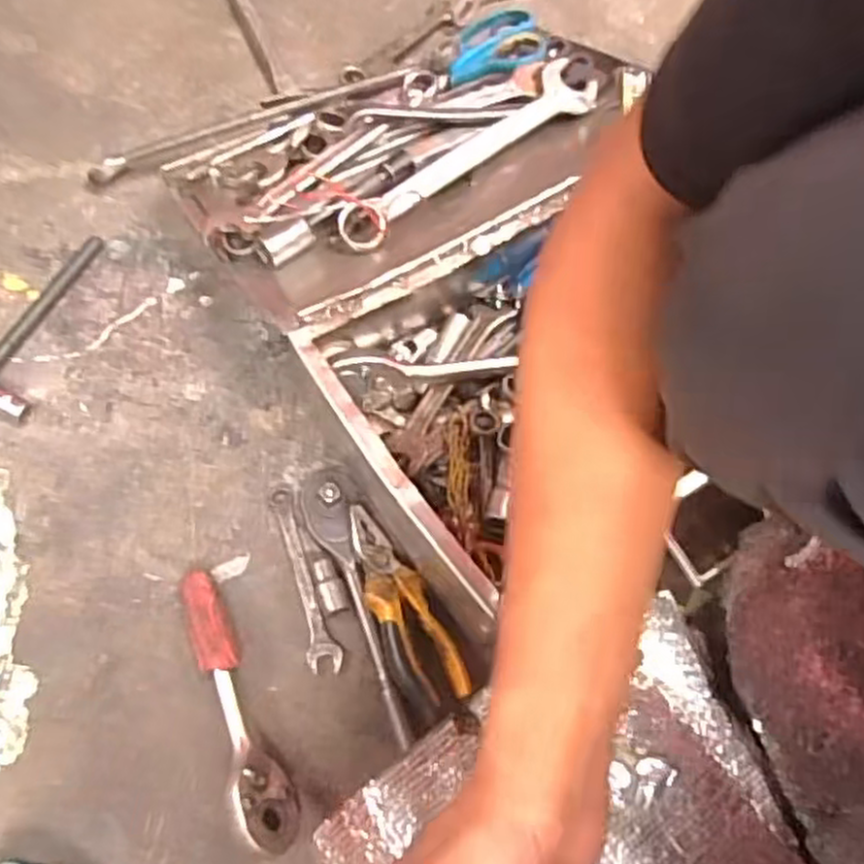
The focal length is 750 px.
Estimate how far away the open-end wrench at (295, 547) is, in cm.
56.1
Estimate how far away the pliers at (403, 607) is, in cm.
53.2
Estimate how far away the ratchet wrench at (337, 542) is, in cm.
54.4
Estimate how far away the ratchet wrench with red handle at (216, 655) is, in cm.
51.5
